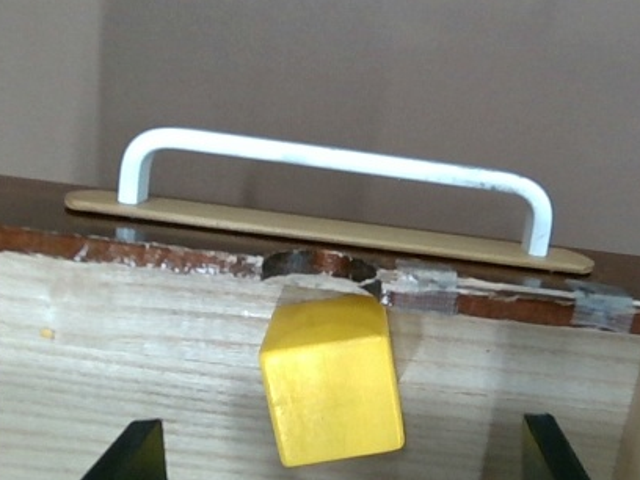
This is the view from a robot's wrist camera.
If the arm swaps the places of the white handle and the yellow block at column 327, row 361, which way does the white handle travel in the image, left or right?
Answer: right
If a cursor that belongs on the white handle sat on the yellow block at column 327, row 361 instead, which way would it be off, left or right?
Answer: right
